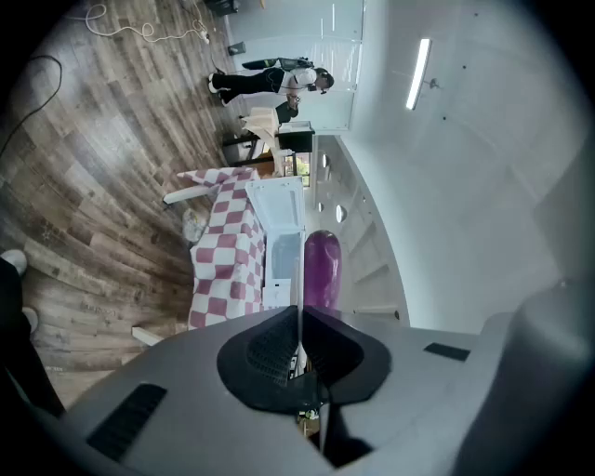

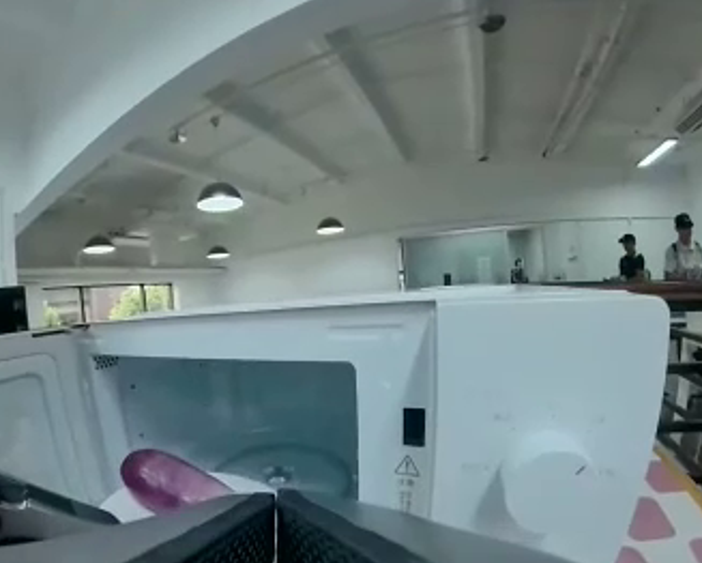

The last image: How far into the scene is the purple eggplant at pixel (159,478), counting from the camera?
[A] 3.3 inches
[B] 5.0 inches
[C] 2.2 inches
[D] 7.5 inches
D
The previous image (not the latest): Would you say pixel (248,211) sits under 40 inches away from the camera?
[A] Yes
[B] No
A
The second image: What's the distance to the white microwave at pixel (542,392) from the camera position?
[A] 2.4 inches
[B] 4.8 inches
B
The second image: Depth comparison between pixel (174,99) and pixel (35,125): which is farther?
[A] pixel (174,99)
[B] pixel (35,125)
B
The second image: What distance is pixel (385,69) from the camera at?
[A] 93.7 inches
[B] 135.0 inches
B
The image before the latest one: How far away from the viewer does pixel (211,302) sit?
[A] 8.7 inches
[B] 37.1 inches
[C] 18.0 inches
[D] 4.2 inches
C
